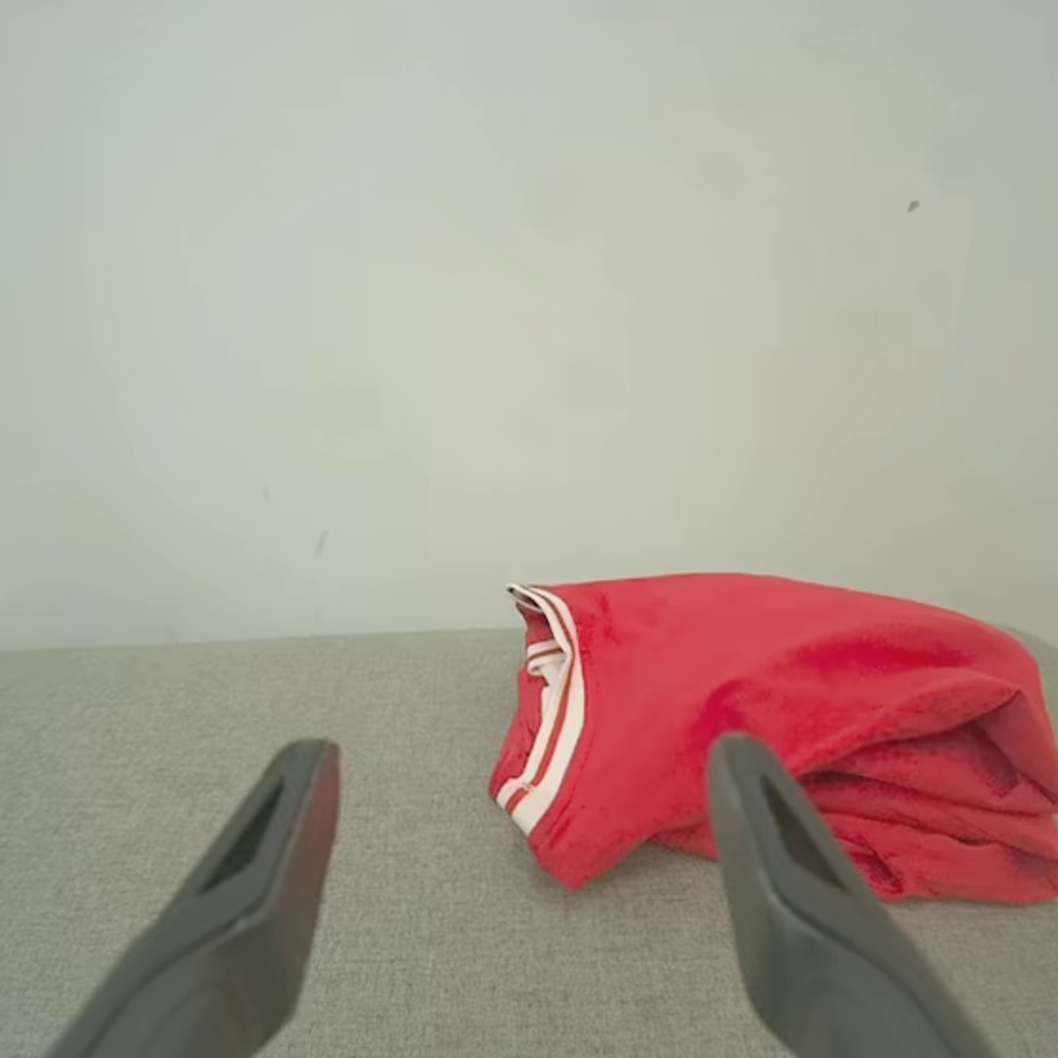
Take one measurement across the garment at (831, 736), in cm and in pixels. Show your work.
Real size ~ 19.2 cm
Endpoints: (512, 725), (1056, 745)
Size in pixels = sqrt((1056 - 512)**2 + (745 - 725)**2) = 544 px
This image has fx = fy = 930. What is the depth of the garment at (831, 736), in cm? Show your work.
Depth = focal length * real size / size in pixels = 930 * 19.2 / 544 = 32.8 cm
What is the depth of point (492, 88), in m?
0.509
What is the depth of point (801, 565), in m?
0.647
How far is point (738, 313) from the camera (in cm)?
56.9
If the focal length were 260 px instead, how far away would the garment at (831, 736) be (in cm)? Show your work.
Depth = focal length * real size / size in pixels = 260 * 19.2 / 544 = 9.2 cm
